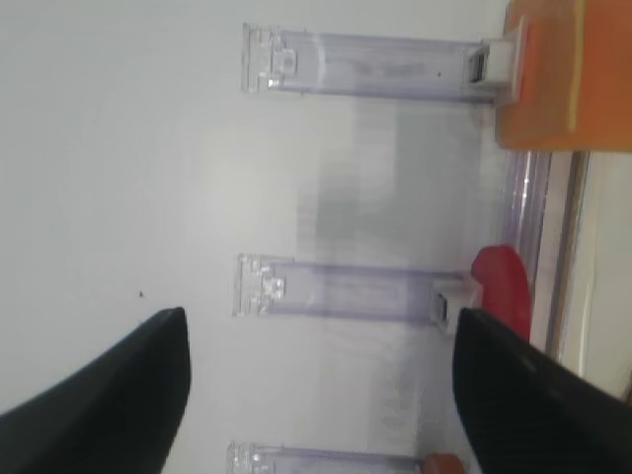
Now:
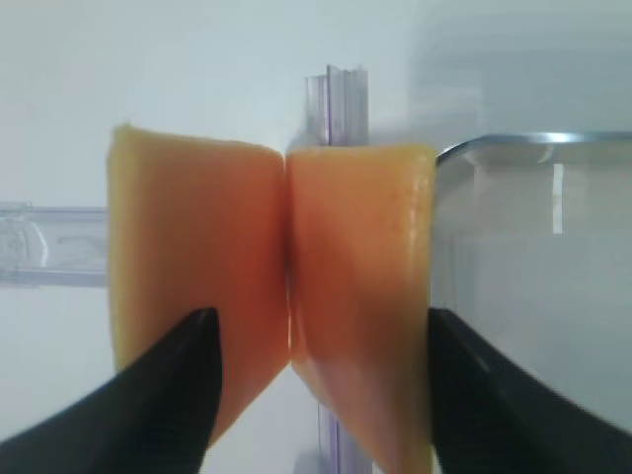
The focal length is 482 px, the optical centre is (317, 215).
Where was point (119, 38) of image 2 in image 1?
out of view
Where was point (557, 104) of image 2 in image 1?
out of view
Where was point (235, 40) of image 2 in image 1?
out of view
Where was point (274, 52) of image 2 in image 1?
out of view
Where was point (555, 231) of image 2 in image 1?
out of view
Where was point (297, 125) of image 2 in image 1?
out of view
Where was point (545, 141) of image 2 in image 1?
out of view
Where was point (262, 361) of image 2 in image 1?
[532, 115]
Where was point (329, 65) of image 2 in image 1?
out of view
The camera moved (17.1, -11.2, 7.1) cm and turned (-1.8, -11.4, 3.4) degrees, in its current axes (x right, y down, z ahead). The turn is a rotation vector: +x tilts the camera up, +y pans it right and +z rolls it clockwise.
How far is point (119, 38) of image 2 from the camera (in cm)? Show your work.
In image 1: out of view, so can't triangulate
Depth by eye: about 19.3 cm
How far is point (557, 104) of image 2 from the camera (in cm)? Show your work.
In image 1: out of view, so can't triangulate
Depth by eye: about 16.3 cm
